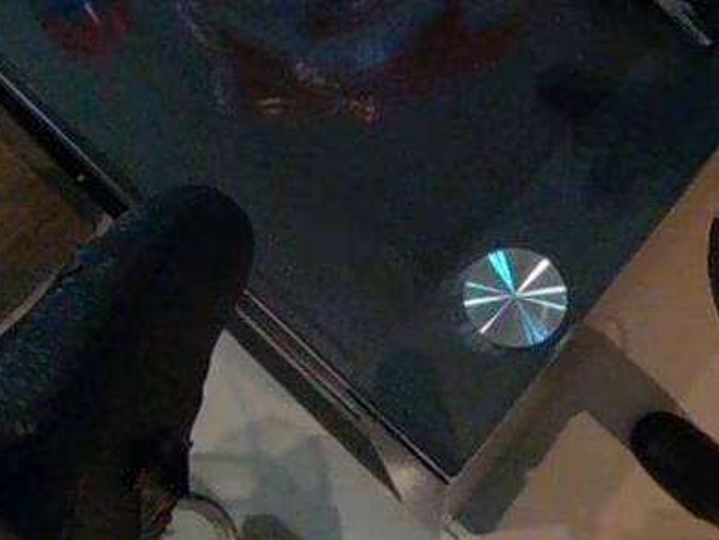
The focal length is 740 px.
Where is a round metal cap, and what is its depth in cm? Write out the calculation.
Position in the image: (513, 297)
Opposite edges: (460, 299), (568, 299)
Apparent size = 568 - 460 = 108 px
Real size: about 3.0 cm
Distance from the camera = focal length * real size / apparent size = 740 * 3.0 / 108 = 20.6 cm
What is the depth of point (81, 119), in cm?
23.4
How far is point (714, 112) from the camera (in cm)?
22.8
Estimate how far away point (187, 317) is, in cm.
7.9
